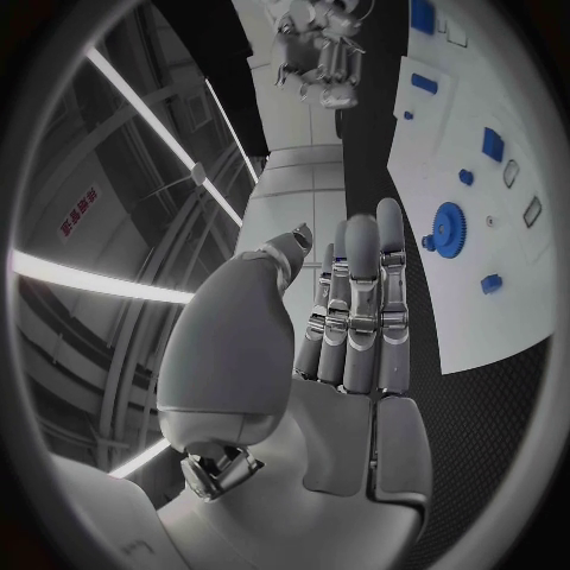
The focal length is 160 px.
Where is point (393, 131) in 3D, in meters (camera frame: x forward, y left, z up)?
(0.236, -0.226, 0.268)

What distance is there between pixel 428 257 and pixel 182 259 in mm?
2934

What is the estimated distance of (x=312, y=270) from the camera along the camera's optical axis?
132.6 centimetres

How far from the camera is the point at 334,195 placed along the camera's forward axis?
1.62m

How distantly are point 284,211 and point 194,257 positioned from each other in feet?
5.17

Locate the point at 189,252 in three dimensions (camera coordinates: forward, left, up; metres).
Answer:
(2.430, 1.699, 0.487)

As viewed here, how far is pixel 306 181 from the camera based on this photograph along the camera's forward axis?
181.6 centimetres

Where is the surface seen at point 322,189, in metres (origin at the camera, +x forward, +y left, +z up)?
(1.697, -0.395, 0.908)

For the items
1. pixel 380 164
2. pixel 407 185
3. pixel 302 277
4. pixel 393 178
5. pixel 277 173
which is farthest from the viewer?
pixel 277 173

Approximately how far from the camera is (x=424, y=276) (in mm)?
187

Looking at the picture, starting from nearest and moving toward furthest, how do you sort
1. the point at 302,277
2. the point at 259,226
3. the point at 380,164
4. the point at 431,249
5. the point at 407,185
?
the point at 431,249, the point at 407,185, the point at 380,164, the point at 302,277, the point at 259,226

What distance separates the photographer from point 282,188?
1859 millimetres

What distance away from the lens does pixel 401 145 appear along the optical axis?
216 mm

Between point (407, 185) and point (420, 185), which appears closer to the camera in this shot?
point (420, 185)

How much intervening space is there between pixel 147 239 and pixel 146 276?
68.1 centimetres

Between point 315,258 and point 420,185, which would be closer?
point 420,185

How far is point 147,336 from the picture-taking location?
1.73 meters

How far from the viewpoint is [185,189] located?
7.944ft

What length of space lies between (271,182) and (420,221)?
2.10 meters

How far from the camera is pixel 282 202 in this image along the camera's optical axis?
174.7 cm

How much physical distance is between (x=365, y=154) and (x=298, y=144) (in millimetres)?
1492

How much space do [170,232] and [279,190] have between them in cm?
162.0

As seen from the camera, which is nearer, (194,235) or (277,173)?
(277,173)
